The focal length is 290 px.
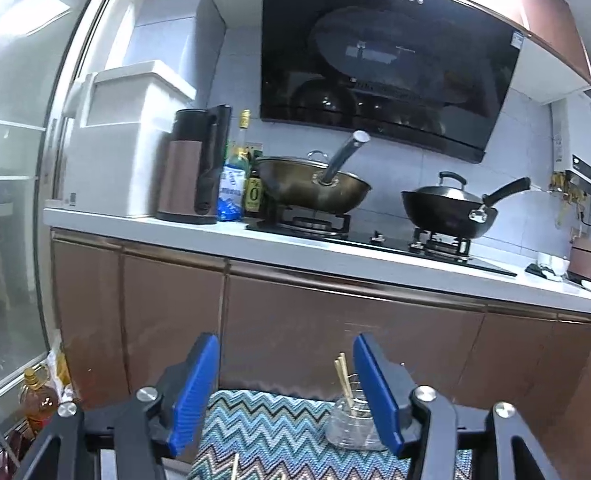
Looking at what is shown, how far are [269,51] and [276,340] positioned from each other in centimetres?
87.4

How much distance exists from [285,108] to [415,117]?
1.556 ft

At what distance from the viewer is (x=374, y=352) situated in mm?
100

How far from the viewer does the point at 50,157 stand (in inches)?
25.64

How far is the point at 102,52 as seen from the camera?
26.86 inches

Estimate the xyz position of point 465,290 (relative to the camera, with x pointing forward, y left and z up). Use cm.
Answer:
(51.6, -35.2, -9.8)

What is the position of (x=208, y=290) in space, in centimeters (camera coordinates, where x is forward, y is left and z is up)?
(55.5, 17.3, -10.0)

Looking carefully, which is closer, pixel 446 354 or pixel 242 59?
pixel 446 354

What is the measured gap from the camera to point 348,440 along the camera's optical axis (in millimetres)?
417

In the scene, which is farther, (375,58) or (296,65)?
(296,65)

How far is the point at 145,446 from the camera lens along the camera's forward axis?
1.94 inches

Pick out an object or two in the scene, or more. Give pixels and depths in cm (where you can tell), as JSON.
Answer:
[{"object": "mat", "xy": [286, 444], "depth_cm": 42.3}, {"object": "holder", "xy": [351, 425], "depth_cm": 40.8}, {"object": "oil bottle", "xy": [38, 403]}]

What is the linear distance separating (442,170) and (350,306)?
2.678ft

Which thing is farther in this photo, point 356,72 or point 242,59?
point 242,59

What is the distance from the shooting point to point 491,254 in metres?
1.06

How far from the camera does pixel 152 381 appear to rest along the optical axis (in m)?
0.60

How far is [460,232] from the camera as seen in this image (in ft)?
2.40

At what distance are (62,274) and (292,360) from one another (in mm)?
637
